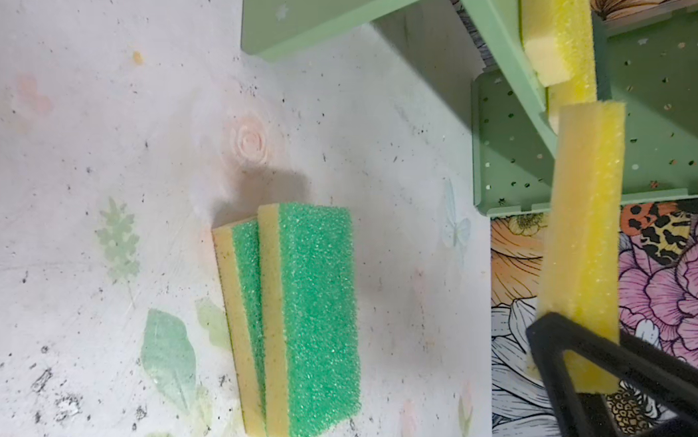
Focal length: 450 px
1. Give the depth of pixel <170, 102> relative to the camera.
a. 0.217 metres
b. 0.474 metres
a.
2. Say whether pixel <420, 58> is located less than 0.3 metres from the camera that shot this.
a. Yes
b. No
b.
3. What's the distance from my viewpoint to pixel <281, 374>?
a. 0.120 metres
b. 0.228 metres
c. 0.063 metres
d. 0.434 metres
b.
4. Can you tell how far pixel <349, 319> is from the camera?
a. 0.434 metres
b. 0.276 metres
b.
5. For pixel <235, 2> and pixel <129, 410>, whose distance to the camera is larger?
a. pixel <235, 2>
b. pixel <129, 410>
a.
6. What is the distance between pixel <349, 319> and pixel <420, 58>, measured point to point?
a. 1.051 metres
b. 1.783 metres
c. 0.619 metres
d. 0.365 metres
d.
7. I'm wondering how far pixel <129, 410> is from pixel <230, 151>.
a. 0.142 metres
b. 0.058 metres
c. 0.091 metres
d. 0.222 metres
a.
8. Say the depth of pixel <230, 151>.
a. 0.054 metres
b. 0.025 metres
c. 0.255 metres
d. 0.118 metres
c.
